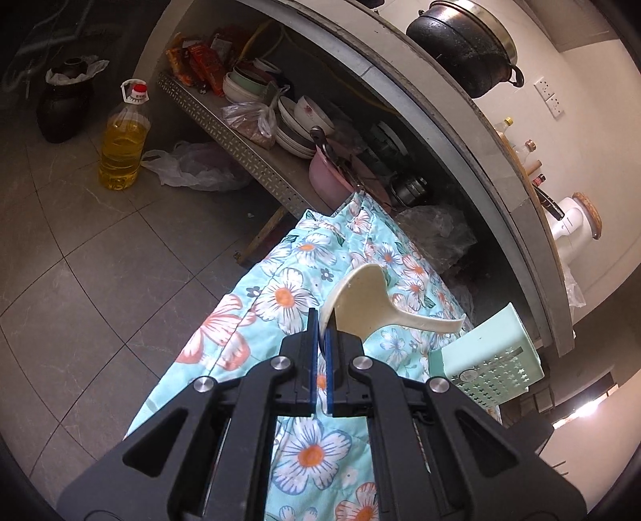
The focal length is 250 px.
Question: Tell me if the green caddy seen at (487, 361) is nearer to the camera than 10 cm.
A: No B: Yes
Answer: A

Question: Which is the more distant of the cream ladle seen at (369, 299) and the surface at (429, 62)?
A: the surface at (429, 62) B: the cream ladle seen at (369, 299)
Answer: A

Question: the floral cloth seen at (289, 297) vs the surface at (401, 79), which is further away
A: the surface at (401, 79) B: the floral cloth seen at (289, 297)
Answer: A

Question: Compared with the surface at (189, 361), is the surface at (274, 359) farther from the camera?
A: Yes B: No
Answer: B

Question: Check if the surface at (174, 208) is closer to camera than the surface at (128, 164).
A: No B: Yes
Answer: A

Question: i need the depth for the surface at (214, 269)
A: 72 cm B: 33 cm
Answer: A

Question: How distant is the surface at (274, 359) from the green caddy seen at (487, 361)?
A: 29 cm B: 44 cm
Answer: A

